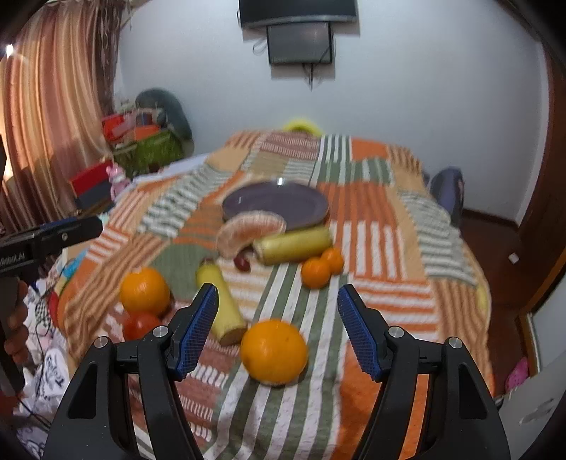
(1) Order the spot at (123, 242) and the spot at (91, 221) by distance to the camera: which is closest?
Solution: the spot at (91, 221)
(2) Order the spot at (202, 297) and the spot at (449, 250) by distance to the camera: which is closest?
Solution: the spot at (202, 297)
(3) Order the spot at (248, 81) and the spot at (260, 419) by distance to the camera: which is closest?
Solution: the spot at (260, 419)
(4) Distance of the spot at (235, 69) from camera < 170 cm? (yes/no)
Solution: yes
